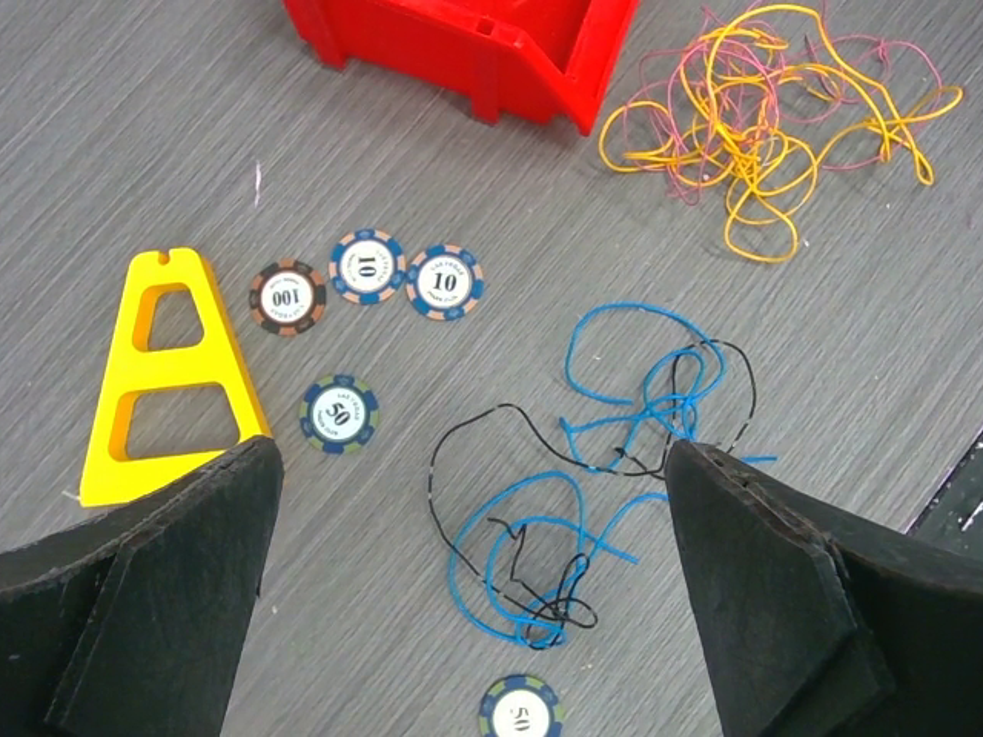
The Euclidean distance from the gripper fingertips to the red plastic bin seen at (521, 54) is 20.3 cm.
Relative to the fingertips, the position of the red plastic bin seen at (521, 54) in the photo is higher.
